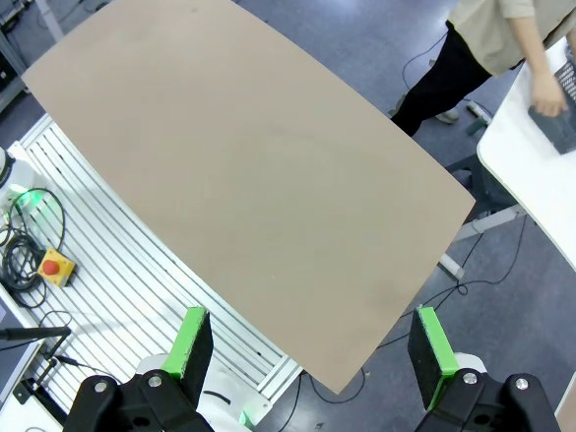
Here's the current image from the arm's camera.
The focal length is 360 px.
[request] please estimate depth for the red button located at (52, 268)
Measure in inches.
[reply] about 28.2 inches
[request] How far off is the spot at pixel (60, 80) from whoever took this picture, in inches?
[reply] about 31.1 inches
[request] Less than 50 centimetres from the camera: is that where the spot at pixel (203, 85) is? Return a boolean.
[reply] false
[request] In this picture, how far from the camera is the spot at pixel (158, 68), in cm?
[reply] about 82.9 centimetres
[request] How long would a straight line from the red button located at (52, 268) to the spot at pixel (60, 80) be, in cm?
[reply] about 50.3 centimetres
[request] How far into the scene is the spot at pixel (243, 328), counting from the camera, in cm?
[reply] about 83.9 centimetres
